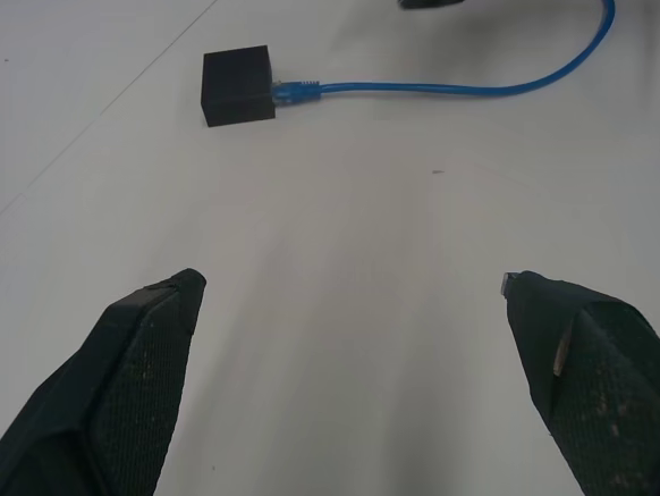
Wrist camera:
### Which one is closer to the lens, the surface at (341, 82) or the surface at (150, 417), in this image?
surface at (150, 417)

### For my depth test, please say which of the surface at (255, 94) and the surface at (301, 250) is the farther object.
surface at (255, 94)

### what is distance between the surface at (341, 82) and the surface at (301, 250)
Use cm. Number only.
12.4

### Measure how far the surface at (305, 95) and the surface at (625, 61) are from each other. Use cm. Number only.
19.5

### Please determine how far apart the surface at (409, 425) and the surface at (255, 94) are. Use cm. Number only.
19.5

